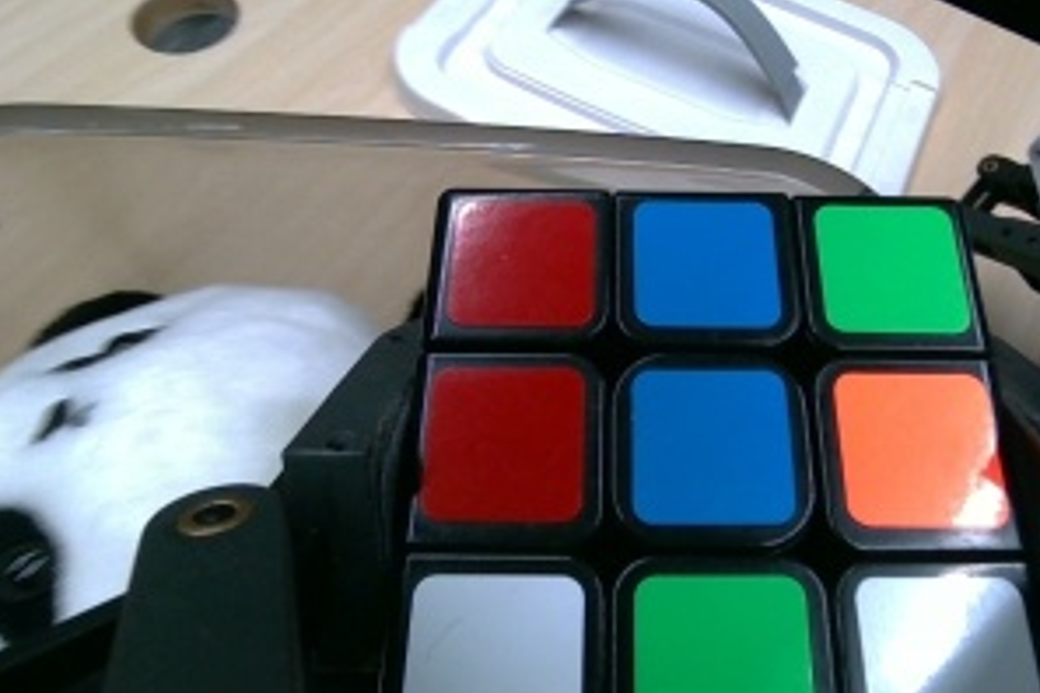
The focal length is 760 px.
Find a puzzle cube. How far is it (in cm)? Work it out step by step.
Pixel: (712, 453)
Edges: (411, 470), (1010, 470)
Apparent span = 1010 − 411 = 599 px
True span ≈ 5.9 cm
Depth = focal length × true span / apparent span = 760 × 5.9 / 599 = 7.5 cm
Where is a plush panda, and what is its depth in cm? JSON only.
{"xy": [99, 421], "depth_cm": 14.1}
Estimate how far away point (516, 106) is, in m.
0.352
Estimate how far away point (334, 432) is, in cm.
7.2
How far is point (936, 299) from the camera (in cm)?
8.2
